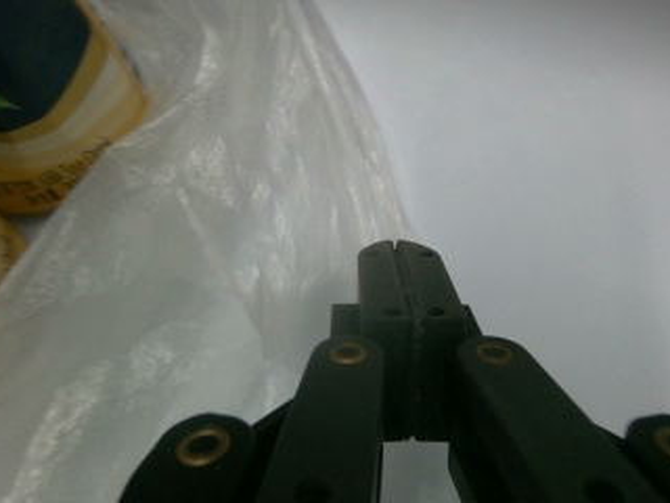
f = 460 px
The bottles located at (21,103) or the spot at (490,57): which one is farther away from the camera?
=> the spot at (490,57)
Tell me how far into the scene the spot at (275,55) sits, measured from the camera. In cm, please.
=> 14.0 cm
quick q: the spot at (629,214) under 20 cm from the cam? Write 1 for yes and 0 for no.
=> 1
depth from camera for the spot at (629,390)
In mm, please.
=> 101 mm
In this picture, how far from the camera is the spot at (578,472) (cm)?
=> 4.8 cm
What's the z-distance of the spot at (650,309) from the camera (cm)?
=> 11.0 cm
